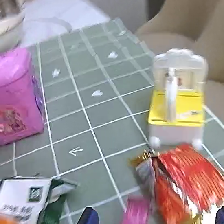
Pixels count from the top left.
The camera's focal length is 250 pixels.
(1) Distance between pixel [128, 92] and pixel [34, 201] please
Report lengths in mm. Roughly is fine. Tell me briefly.
Solution: 195 mm or so.
(2) What's the depth to pixel [217, 34] (mm)? Roughly is fine. Tell me briefly.
Solution: Estimated at 820 mm.
(3) Pixel [34, 201] and pixel [194, 65]: which of them is farther from the lens? Tell me briefly.
Solution: It would be pixel [194, 65].
